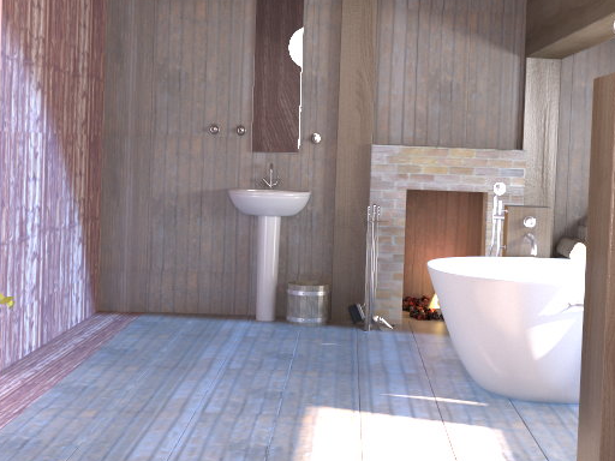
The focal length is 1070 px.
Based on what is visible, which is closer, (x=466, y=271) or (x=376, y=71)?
(x=466, y=271)

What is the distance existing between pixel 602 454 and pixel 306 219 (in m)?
5.54

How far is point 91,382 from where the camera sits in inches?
224

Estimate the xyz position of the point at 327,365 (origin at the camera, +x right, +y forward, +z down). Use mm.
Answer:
(118, 6247, 785)

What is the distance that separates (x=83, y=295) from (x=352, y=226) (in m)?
1.96

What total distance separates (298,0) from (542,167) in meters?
2.17

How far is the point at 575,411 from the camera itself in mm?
5284

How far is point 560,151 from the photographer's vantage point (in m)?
7.81

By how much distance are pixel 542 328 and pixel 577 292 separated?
0.83ft

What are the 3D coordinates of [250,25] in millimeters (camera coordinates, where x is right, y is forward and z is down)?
(-417, 7823, -1505)

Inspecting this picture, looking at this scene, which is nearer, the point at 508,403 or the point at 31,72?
the point at 508,403

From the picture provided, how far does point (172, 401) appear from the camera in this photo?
17.4ft

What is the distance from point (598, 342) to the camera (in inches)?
98.4

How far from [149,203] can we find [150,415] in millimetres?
3136

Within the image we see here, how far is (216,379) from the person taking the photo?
581 cm

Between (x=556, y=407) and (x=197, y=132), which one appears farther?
(x=197, y=132)

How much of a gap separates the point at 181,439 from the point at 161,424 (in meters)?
0.27

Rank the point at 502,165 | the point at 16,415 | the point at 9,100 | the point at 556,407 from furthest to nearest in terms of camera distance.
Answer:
the point at 502,165 → the point at 9,100 → the point at 556,407 → the point at 16,415

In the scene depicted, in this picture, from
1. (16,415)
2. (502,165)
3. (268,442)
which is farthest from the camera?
(502,165)

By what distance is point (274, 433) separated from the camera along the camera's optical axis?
15.6 feet

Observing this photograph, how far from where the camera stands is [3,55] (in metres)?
5.72

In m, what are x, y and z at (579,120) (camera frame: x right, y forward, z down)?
(2.02, 7.79, -0.82)

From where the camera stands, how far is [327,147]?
787cm
